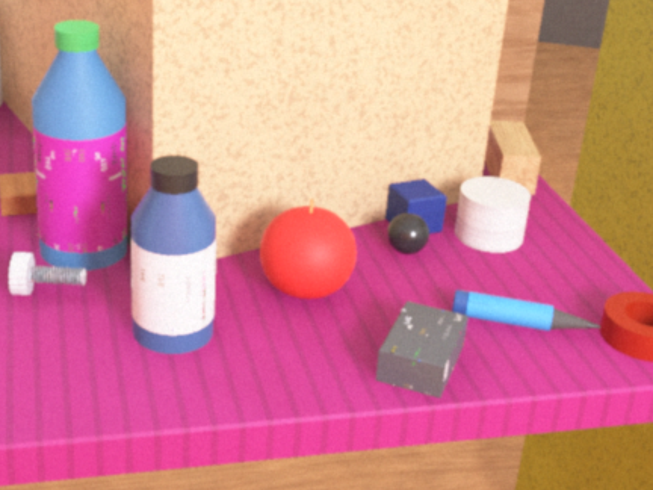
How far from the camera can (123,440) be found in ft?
2.065

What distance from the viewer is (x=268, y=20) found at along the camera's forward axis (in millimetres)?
743

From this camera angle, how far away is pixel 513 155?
931 millimetres

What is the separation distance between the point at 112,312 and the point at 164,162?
128mm

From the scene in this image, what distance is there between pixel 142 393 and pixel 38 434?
0.228ft

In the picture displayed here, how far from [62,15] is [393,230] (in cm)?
31.1

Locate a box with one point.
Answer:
(422,348)

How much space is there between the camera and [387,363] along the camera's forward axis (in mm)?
684

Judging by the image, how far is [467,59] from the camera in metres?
0.858

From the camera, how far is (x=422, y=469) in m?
1.939

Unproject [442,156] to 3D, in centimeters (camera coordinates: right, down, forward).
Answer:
(9.3, -7.2, 89.1)

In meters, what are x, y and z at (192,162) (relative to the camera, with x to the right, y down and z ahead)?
(-0.083, -0.051, 0.671)

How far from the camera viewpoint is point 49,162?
745 mm

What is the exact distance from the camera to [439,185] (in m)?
0.904
